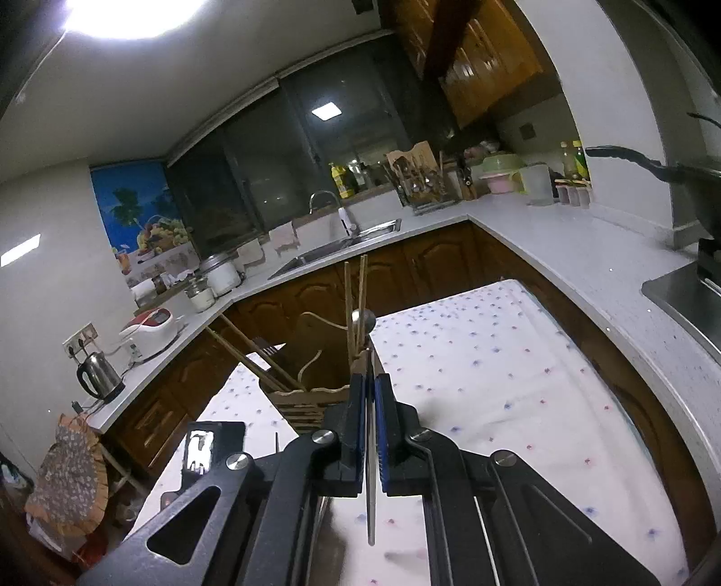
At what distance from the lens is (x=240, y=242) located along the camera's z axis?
2.144 meters

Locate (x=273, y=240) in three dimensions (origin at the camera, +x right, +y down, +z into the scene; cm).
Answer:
(-68.4, -50.8, 193.0)

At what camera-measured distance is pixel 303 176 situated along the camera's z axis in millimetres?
1883

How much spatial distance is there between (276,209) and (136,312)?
51.45 inches

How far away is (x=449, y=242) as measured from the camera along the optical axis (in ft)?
4.136

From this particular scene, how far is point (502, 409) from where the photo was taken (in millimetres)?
307

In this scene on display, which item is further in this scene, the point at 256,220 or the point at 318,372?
the point at 256,220

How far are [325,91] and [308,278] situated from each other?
146.1 cm

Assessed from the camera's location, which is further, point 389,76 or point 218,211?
point 218,211

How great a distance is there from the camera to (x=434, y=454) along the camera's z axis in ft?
0.223

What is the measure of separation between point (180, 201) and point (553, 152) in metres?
2.842

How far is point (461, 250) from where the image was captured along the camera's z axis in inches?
49.96

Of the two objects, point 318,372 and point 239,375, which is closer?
point 318,372

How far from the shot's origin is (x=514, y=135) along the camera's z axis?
4.205 ft

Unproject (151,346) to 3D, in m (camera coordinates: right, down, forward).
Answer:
(-1.061, 0.183, 1.062)

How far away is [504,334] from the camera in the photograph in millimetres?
435

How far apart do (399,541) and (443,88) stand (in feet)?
6.895
